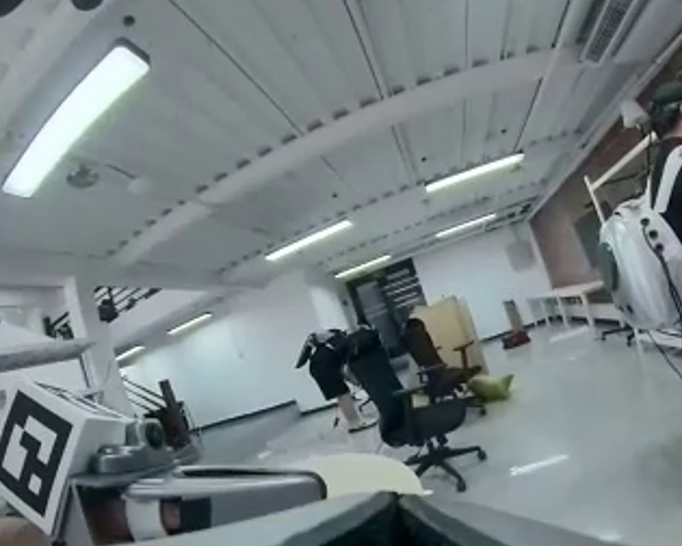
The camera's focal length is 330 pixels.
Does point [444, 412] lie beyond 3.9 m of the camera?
nope
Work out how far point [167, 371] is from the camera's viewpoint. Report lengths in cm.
around 486.4 cm
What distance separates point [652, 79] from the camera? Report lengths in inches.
around 76.5 in
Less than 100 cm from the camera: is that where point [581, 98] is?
nope
